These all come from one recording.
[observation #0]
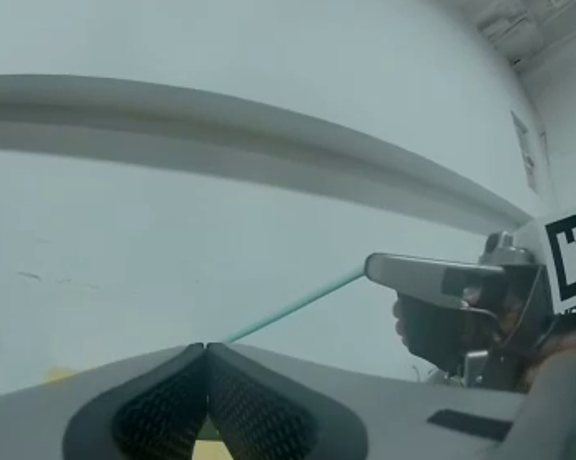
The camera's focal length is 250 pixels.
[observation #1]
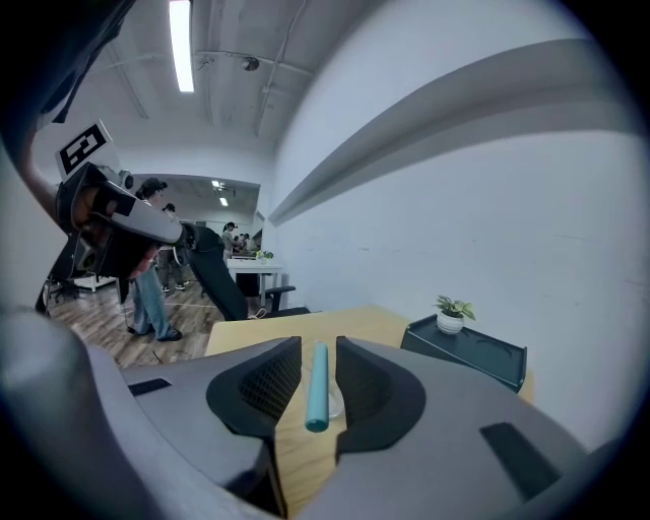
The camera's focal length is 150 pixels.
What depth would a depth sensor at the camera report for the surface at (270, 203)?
243.4 cm
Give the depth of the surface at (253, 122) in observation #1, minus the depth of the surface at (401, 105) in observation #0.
132.8 cm
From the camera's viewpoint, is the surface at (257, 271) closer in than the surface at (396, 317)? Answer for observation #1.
No
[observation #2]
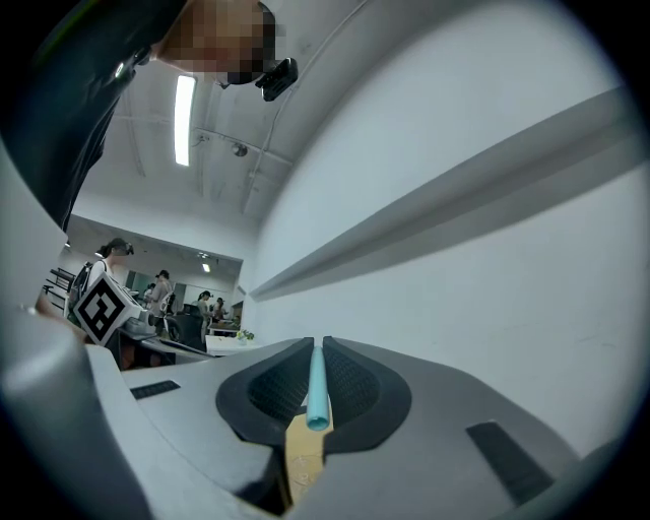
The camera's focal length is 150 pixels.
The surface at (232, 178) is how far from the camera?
223.7 cm
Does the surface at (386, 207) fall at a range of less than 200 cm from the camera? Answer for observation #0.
Yes
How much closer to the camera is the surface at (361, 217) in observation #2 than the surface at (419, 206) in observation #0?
51.7 cm
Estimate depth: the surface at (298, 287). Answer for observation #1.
148.9 cm
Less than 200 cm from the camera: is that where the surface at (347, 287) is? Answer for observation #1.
Yes
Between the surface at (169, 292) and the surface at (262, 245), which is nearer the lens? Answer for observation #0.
The surface at (169, 292)
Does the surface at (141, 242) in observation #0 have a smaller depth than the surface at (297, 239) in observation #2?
Yes
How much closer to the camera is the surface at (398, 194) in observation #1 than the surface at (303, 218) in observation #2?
54.5 cm
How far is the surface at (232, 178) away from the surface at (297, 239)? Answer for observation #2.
217.8 cm
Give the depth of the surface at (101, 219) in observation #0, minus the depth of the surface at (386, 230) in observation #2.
-12.2 cm
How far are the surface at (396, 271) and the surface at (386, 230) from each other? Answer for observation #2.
18.7 cm
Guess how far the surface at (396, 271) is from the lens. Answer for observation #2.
59.1 cm
